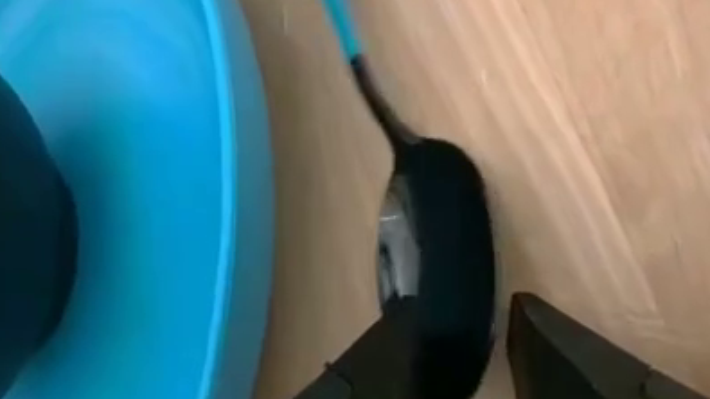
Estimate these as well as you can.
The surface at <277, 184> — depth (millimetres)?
153 millimetres.
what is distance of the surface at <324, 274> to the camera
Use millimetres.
139 millimetres.
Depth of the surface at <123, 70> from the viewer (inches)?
7.3 inches.
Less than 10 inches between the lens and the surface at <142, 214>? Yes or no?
Yes.
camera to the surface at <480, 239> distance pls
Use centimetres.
10.6 centimetres.
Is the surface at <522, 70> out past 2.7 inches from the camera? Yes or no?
Yes.
